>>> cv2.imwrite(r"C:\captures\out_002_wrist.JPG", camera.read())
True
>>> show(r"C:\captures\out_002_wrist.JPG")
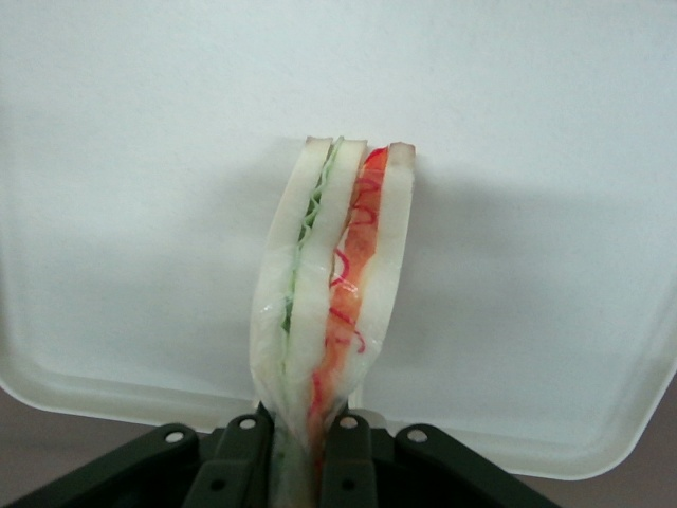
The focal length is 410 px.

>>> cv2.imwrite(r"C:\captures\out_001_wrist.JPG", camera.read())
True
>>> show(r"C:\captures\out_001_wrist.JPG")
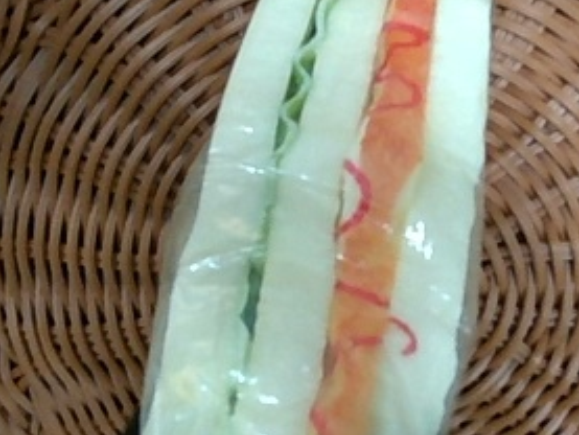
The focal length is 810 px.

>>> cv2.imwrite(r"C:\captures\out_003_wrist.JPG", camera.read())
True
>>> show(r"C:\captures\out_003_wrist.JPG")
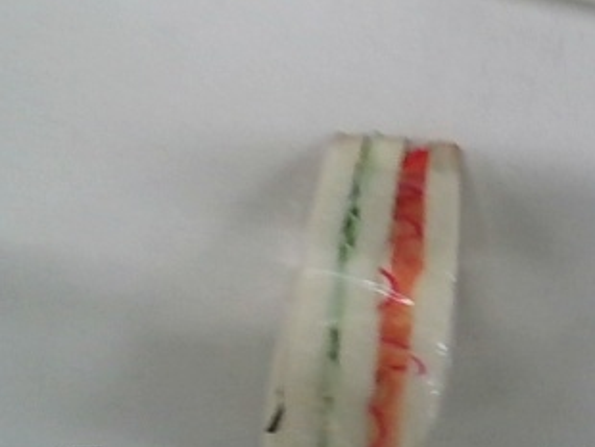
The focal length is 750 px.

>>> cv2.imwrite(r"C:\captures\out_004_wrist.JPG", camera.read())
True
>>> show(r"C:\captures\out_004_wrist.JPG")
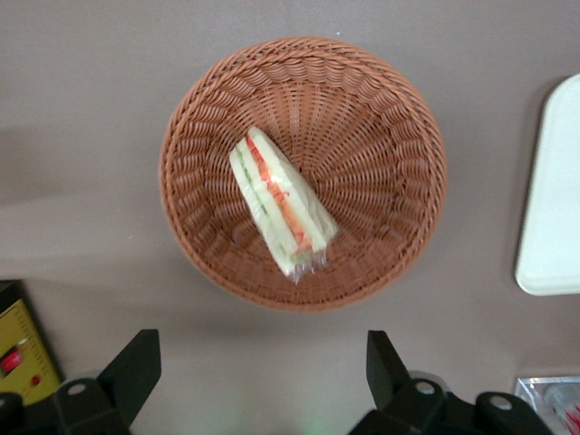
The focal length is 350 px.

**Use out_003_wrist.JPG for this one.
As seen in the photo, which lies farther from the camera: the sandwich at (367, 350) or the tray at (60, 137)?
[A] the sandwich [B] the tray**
B

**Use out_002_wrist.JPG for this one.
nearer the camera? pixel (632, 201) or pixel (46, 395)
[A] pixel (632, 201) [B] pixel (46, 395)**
A

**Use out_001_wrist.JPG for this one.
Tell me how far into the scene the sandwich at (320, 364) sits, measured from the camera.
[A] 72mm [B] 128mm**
B

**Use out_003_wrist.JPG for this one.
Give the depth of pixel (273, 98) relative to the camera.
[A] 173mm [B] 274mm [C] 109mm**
B

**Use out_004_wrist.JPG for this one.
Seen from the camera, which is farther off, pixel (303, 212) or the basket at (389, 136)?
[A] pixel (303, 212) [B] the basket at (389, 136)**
B

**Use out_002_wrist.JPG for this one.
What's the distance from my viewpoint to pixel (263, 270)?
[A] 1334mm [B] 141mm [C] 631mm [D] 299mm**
B

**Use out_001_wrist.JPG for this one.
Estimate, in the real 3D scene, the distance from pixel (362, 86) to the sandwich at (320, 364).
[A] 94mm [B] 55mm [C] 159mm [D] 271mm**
B

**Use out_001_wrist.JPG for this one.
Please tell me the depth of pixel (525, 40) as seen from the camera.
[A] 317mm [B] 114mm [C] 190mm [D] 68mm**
C

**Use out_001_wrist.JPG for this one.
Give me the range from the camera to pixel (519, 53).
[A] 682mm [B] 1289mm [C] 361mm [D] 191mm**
D

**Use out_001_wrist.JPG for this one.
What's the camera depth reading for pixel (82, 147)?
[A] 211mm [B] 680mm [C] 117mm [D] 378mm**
A

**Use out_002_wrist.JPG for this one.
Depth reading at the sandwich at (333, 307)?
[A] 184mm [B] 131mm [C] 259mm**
B

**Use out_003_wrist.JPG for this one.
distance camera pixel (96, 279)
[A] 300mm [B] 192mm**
A

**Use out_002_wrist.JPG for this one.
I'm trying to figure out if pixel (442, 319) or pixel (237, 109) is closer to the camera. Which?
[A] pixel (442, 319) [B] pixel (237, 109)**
B

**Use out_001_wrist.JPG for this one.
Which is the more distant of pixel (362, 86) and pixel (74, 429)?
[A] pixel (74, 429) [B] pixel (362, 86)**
A

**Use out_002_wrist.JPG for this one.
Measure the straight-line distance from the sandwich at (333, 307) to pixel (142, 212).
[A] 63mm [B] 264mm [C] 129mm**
C

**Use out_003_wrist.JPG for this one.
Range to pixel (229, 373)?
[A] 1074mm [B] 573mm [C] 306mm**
C

